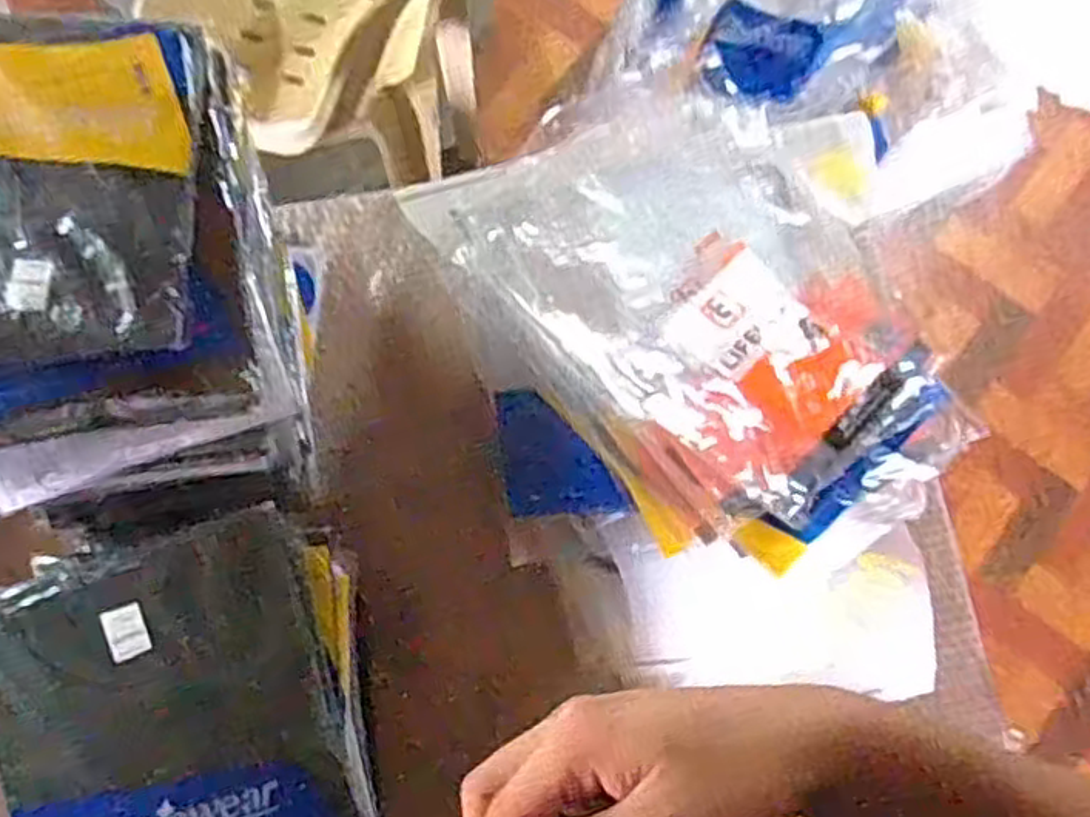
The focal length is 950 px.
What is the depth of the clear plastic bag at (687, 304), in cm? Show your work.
Edge pixels: (593, 111), (793, 566)
Actual size ~ 37.2 cm
Apparent size = sqrt((793 - 593)**2 + (566 - 111)**2) = 497 px
Distance = focal length * actual size / apparent size = 950 * 37.2 / 497 = 71.1 cm
